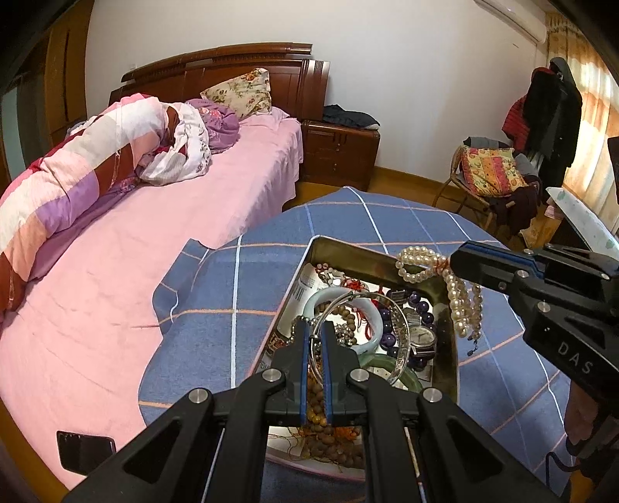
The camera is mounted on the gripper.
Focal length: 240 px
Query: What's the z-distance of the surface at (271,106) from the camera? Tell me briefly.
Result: Somewhere near 131.6 centimeters.
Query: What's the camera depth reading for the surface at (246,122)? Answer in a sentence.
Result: The depth is 121.5 centimeters.
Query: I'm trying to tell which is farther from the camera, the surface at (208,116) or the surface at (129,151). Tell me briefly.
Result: The surface at (208,116).
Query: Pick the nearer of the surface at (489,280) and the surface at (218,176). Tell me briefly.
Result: The surface at (489,280).
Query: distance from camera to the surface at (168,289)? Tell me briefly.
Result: Close to 36.4 centimeters.
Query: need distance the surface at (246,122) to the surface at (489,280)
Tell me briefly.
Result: 150.4 centimeters or so.
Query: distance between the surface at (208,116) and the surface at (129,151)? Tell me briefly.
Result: Estimated: 44.0 centimeters.
